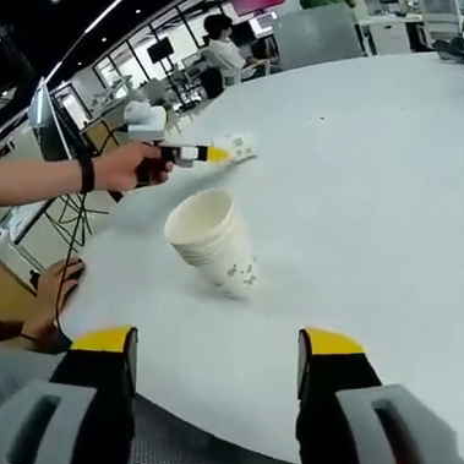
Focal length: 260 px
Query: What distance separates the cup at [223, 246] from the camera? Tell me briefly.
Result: Close to 0.230 m.
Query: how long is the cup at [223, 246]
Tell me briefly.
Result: 0.125 m or so.
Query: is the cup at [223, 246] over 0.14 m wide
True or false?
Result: false
